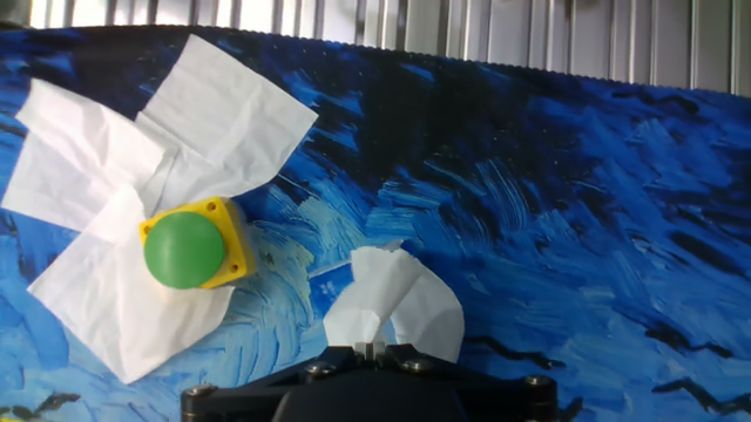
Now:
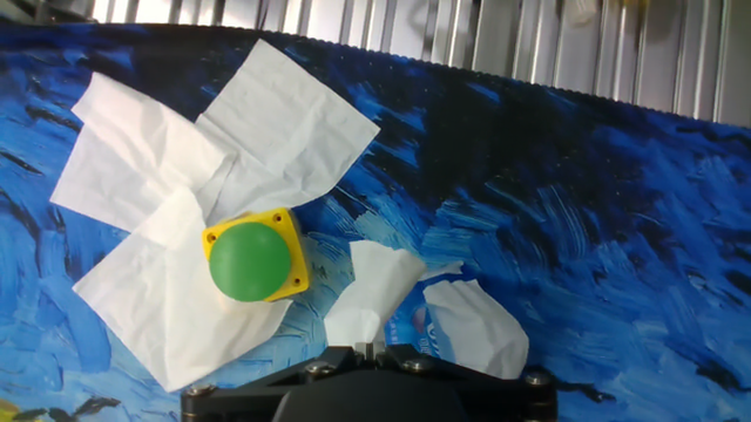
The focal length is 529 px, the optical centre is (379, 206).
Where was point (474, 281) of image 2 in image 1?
[416, 259]
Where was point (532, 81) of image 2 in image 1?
[464, 57]
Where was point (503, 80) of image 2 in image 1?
[436, 58]
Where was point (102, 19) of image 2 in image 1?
[40, 26]
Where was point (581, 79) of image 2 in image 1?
[514, 52]
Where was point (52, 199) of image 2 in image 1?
[3, 205]
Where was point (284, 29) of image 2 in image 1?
[216, 23]
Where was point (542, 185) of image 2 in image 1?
[481, 160]
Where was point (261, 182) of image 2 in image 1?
[203, 175]
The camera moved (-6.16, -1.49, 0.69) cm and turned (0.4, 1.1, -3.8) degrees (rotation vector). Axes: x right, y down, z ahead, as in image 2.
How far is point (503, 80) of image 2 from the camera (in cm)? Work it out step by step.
Same point in image 1: (436, 58)
Lens distortion: small
Without the rotation = (436, 58) rotated by (-0.4, -1.1, 3.8) degrees = (435, 66)
Parallax in x = 435 - 503 = -68 px
Pixels from centre = 435 - 379 = 56 px
Depth = (focal length * move right - pixels from centre * move ahead) / parallax = (529 * (-6.16) - 56 * 0.69) / (-68) = (-3258.64 - 38.64) / (-68) = -3297.28 / (-68) = 48.5 cm
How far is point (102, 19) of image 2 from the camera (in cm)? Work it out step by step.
Same point in image 1: (40, 26)
Lens distortion: small
Without the rotation = (40, 26) rotated by (-0.4, -1.1, 3.8) degrees = (39, 5)
Parallax in x = 39 - 102 = -63 px
Pixels from centre = 39 - 379 = -340 px
Depth = (focal length * move right - pixels from centre * move ahead) / parallax = (529 * (-6.16) - (-340) * 0.69) / (-63) = (-3258.64 - (-234.6)) / (-63) = -3024.04 / (-63) = 48.0 cm
